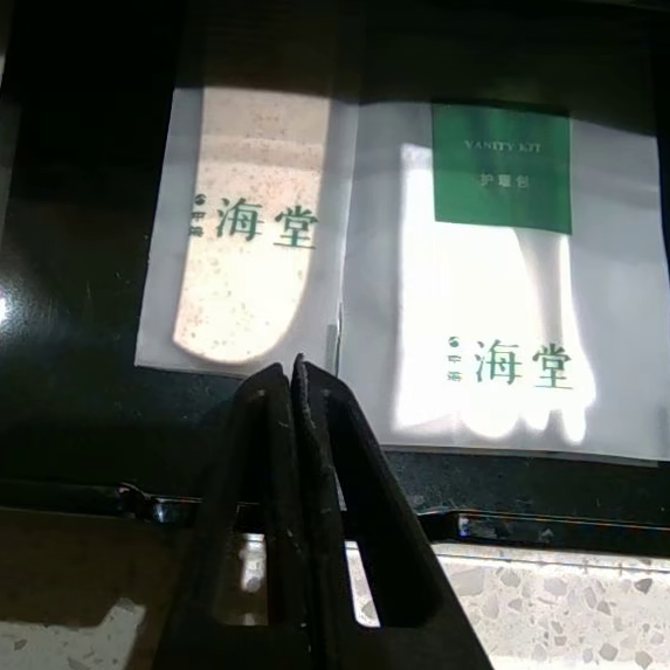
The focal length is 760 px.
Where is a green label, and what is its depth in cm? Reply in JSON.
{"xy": [499, 143], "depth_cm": 15.4}
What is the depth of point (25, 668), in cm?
14.8
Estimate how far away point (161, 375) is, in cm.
14.9
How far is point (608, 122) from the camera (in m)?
0.156
